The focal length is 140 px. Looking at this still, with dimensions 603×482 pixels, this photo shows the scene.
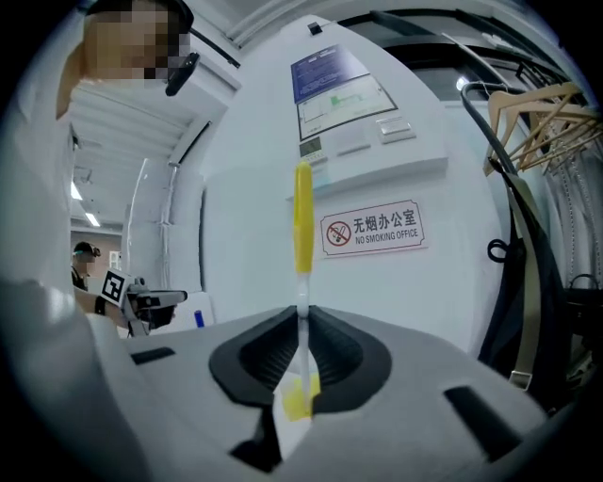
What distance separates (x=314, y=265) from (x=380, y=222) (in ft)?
0.676

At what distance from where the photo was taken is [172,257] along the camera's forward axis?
546 mm

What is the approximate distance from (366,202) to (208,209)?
2.591ft

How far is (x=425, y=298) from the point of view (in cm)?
24.8

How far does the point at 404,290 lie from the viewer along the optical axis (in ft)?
0.903

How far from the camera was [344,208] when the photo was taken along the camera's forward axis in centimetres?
36.8

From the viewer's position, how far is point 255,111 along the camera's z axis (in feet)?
2.074

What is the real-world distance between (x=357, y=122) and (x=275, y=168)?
319 mm

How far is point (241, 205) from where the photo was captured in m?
0.567

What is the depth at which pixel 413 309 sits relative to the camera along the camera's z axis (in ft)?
0.847

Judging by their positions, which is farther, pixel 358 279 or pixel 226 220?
pixel 226 220

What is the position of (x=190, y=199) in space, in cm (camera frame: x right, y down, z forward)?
(-63.1, -21.5, 66.1)

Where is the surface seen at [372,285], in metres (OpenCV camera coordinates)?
(0.166, 0.116, 0.313)

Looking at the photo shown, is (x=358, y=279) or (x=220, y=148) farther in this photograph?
(x=220, y=148)

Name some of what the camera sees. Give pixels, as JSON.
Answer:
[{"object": "yellow handle", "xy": [301, 216]}]

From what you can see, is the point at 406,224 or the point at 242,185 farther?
the point at 242,185

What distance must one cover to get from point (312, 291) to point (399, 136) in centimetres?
45.9

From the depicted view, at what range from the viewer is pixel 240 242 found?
1.792ft
